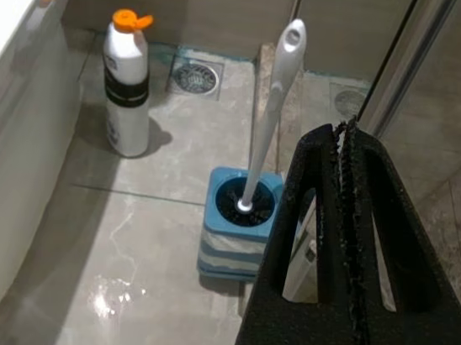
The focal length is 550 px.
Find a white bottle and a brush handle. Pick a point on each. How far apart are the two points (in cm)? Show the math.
White bottle: at (126, 44), depth: about 73.6 cm
Brush handle: at (294, 38), depth: about 51.6 cm
Offset in the image plane: about 22.7 cm
Depth offset = 73.6 - 51.6 = 22.0 cm
Total distance = sqrt(offset in the image plane^2 + depth offset^2) = sqrt(22.7^2 + 22.0^2) = 31.6 cm
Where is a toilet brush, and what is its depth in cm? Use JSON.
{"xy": [242, 189], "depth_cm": 72.8}
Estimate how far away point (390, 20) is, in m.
1.006
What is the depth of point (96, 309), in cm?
75.3
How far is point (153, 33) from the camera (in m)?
1.077
